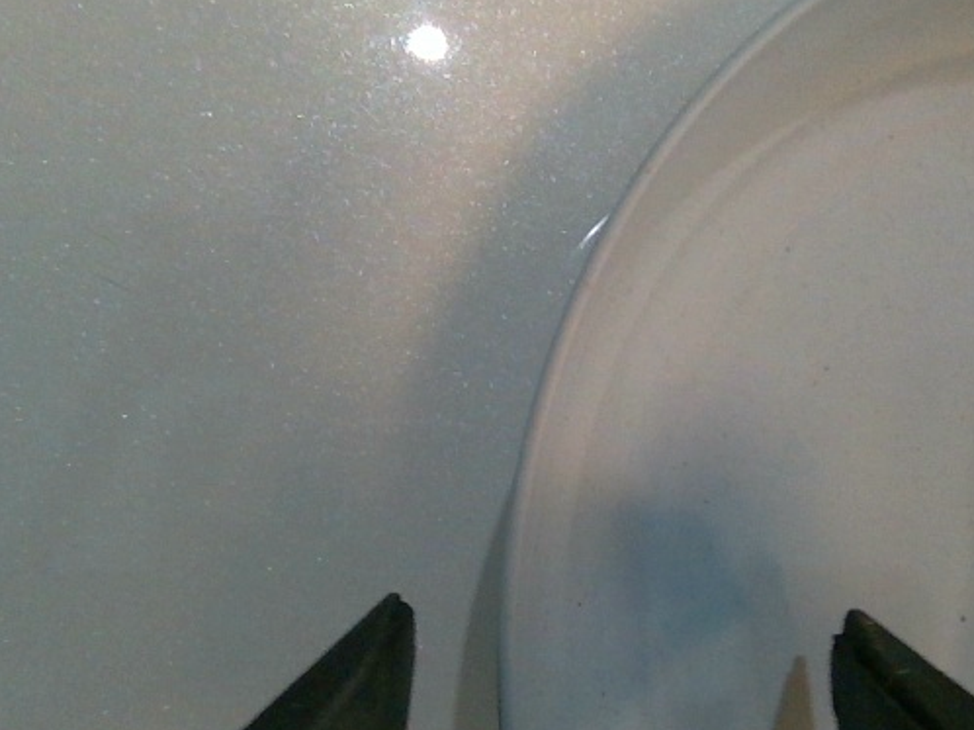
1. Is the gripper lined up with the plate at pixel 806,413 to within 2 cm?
no
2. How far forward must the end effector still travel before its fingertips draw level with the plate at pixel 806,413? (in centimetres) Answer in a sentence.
Looking down the gripper's axis, the fingertips are behind the plate at pixel 806,413 by 2 cm.
